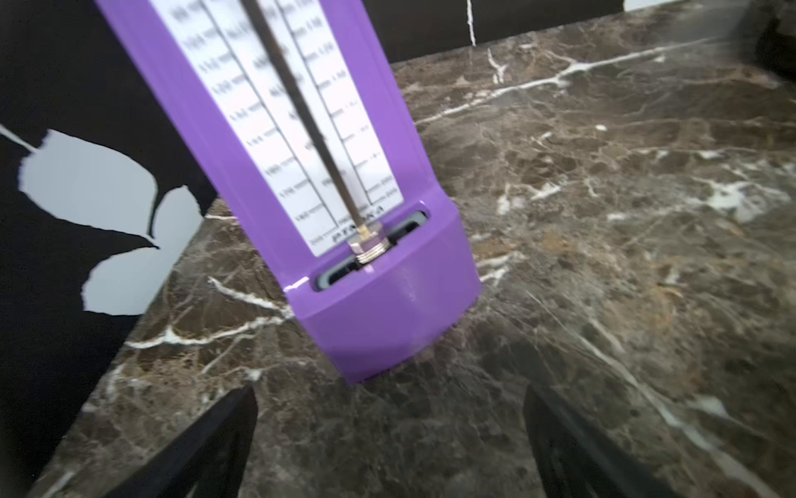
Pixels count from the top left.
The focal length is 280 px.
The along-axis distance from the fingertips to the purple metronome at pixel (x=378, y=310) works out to 1.3 in.
